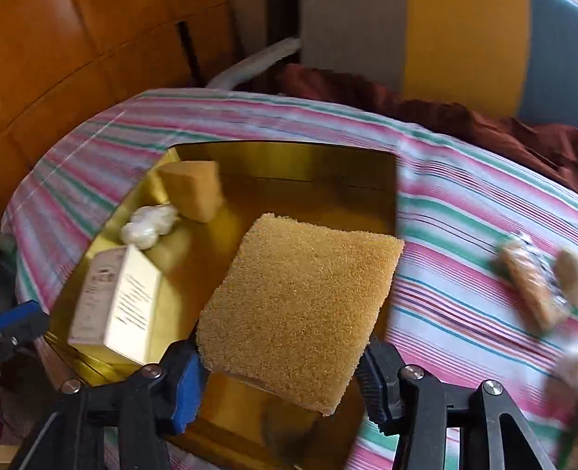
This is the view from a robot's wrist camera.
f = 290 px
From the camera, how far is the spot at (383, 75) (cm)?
Depth: 76.9 cm.
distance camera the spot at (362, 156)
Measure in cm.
Depth: 26.2 cm.
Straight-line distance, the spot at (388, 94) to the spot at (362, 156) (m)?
Roughly 0.285 m.
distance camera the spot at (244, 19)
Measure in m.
It's roughly 1.091 m from the lens.
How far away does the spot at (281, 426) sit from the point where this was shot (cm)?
It's 16.9 cm away.
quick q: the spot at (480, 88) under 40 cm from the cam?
No
